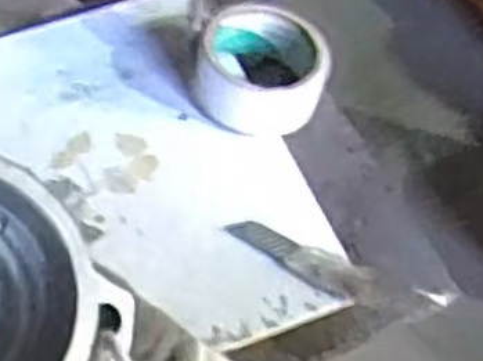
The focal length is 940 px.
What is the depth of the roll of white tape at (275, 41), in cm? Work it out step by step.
Edge pixels: (194, 68), (331, 67)
True span ≈ 10.2 cm
Span in the image = √((331 - 194)² + (68 - 67)²) = 137 px
Depth = focal length × true span / span in the image = 940 × 10.2 / 137 = 70.0 cm
